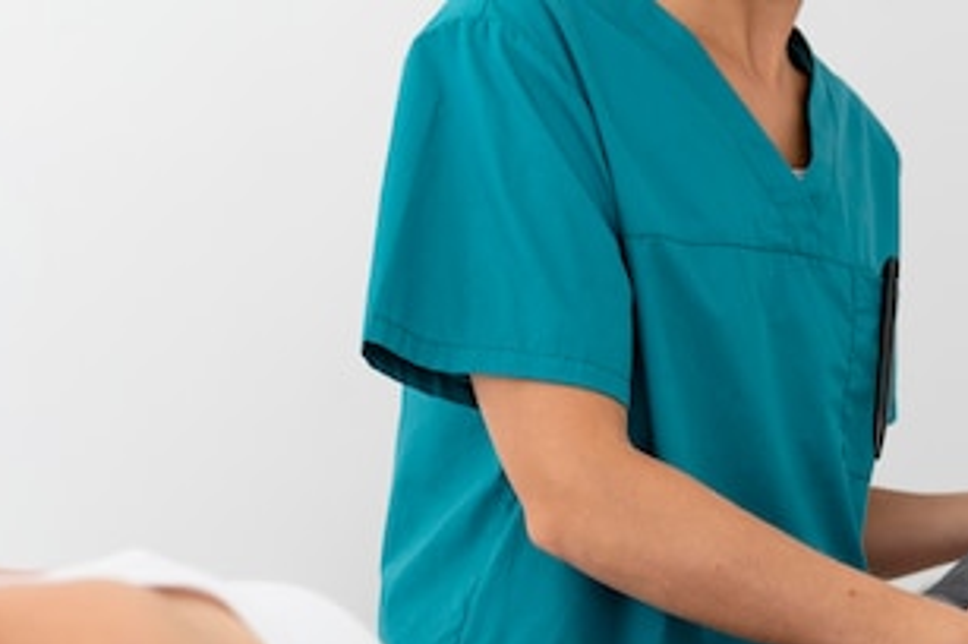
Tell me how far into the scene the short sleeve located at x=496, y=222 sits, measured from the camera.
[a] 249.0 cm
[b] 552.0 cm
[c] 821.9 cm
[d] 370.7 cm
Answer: a
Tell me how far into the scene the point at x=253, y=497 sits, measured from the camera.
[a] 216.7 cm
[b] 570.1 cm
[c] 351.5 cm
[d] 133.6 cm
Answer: c
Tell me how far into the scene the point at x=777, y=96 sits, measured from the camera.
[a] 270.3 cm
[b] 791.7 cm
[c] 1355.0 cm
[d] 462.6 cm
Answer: a
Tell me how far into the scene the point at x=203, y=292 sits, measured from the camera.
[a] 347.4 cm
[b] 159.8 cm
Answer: a
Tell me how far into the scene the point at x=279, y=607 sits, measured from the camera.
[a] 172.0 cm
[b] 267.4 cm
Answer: a
